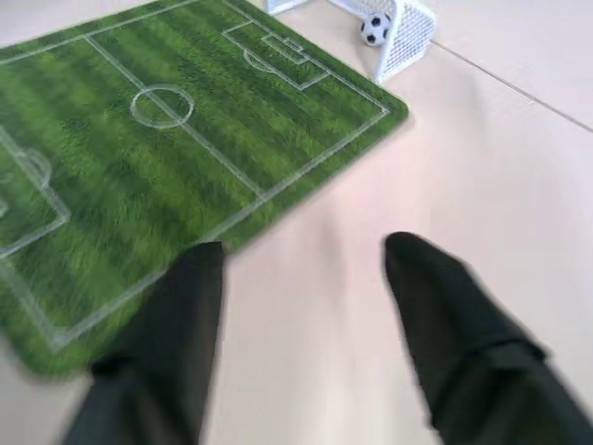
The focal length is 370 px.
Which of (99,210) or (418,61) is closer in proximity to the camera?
(99,210)

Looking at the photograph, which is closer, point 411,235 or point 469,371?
point 469,371

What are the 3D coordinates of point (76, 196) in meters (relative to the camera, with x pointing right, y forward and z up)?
(-0.101, 0.171, 0.012)

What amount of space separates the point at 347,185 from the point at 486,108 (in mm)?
131

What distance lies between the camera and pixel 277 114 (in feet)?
0.724

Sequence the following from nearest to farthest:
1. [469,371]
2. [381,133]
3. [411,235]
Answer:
[469,371]
[411,235]
[381,133]

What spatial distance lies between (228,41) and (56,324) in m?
0.213

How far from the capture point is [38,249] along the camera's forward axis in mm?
151

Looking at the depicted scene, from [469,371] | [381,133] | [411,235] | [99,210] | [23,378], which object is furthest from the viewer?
[381,133]

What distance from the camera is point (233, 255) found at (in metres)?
0.164

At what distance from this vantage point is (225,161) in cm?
19.4

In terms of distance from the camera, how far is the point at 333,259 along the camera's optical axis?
0.558 ft

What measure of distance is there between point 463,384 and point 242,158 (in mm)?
158

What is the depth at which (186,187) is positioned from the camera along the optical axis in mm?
181

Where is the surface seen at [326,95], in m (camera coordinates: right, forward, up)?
(0.023, 0.236, 0.082)

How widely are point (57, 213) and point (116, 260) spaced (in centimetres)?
3.9

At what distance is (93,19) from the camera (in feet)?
0.815

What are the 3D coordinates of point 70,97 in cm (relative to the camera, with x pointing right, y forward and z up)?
(-12.5, 20.5, 7.0)

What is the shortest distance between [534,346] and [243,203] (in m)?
0.139

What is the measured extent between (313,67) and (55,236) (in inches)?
7.45

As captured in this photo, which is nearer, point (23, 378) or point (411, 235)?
point (411, 235)

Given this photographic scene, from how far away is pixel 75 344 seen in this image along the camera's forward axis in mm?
131

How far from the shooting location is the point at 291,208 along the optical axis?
182mm
